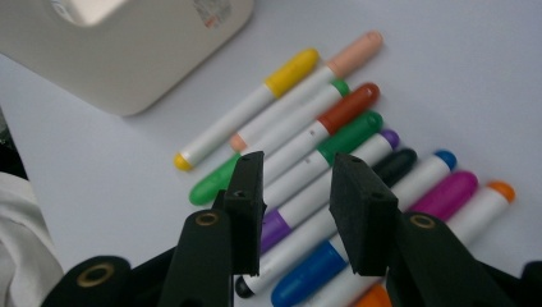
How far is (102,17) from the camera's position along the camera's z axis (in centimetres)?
16.2

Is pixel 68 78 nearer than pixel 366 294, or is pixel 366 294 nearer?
pixel 366 294

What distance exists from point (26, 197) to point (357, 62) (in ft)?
1.349

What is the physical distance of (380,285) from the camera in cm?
15.1

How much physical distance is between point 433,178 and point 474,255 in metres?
0.047

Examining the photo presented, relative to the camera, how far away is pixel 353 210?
0.260ft

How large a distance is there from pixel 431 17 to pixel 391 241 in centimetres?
21.1

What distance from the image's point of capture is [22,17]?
139 mm

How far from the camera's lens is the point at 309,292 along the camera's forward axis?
15.8cm

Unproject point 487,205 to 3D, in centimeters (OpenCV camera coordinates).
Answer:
(12.0, 2.9, 15.3)

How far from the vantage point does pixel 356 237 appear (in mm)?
78

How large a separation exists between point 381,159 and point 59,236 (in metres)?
0.251

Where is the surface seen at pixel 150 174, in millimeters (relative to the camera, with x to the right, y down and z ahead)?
(-96, 17, 221)

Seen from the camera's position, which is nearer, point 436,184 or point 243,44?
point 436,184

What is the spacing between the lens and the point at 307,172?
0.180 metres

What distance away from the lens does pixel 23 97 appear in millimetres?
287

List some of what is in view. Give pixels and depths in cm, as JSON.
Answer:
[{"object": "bin", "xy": [129, 58], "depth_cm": 19.2}, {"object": "yellow marker", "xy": [248, 108], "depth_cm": 20.7}]

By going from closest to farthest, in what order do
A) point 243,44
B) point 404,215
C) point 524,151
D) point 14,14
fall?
point 404,215 < point 14,14 < point 524,151 < point 243,44
